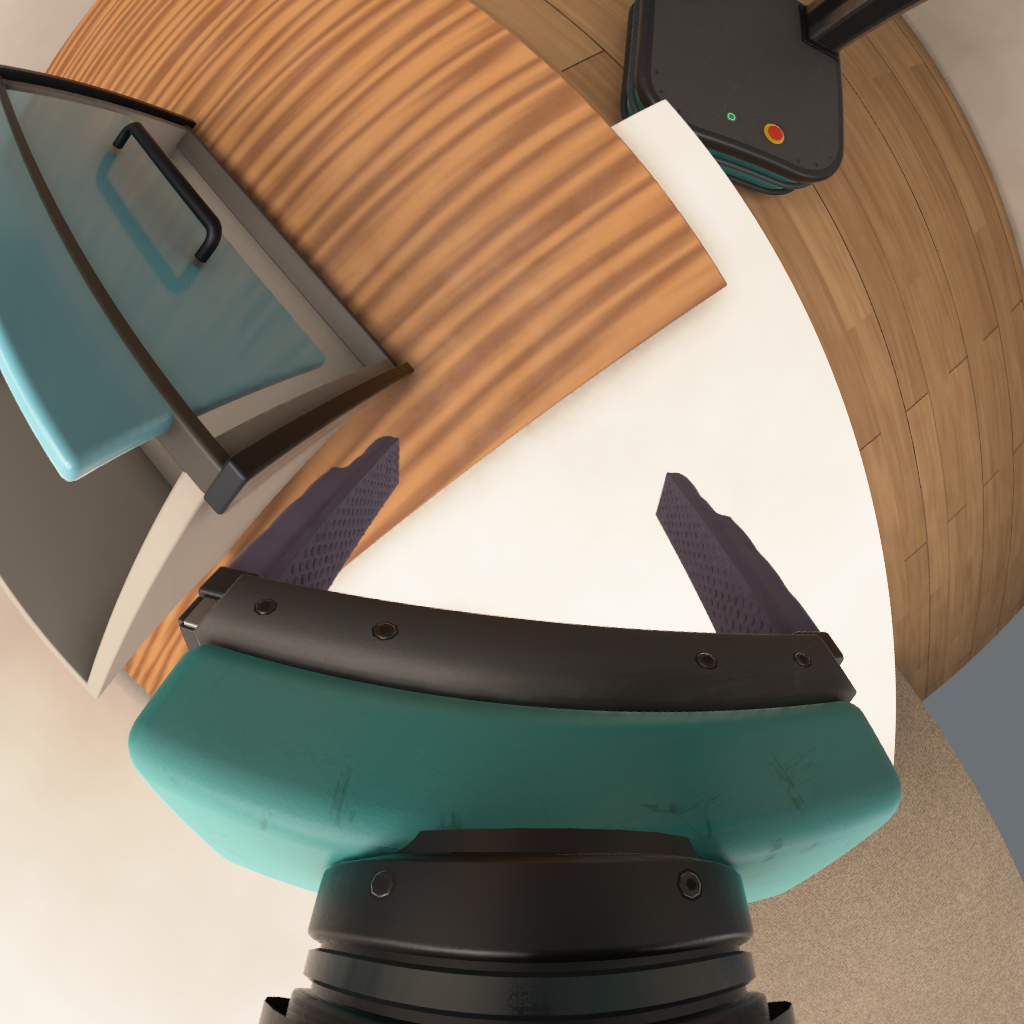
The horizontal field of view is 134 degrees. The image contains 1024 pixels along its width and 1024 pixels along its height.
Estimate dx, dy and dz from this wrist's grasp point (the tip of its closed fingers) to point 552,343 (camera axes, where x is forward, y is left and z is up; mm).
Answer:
(94, -20, 106)

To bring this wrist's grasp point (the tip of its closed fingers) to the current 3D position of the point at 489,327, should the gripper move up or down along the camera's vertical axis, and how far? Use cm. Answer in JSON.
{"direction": "up", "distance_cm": 11.7}

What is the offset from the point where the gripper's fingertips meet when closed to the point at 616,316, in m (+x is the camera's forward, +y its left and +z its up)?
(0.083, -0.066, 0.125)

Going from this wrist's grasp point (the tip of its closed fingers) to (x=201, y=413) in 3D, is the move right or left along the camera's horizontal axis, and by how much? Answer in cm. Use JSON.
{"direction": "left", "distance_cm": 11.8}

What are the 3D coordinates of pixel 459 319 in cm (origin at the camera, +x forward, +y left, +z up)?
(29.5, 3.8, 14.0)

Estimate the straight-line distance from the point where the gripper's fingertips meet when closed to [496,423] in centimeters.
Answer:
13.4

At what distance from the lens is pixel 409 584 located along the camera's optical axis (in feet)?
1.48

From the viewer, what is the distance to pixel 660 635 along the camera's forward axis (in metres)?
0.08

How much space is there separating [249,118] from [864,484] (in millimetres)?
703

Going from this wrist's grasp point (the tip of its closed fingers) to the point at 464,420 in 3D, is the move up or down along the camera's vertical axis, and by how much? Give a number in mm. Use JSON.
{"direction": "up", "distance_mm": 53}

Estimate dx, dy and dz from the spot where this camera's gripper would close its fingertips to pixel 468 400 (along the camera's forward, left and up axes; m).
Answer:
(0.115, 0.043, 0.067)

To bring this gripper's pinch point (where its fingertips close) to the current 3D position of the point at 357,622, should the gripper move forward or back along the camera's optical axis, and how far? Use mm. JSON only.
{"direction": "back", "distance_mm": 135}

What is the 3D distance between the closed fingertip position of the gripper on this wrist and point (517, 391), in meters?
0.13

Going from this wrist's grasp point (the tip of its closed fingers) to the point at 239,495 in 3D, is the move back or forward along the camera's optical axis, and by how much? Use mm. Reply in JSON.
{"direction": "back", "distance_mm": 83}

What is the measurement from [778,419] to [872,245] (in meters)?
1.14

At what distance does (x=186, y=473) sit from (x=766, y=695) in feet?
0.55

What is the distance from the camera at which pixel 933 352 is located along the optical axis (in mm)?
899

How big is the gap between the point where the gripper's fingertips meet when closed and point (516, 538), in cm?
21.9

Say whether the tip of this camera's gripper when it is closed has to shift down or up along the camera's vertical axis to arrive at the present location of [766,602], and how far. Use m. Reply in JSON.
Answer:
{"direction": "down", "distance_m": 0.043}

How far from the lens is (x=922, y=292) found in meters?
0.82
